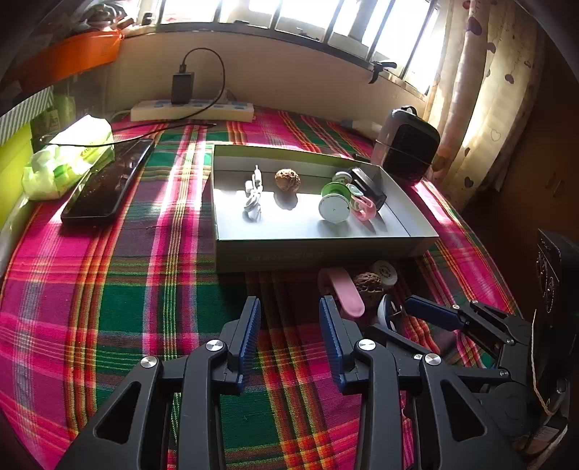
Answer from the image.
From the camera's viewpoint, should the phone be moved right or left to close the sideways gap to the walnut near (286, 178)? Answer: right
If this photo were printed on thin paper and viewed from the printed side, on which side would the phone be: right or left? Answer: left
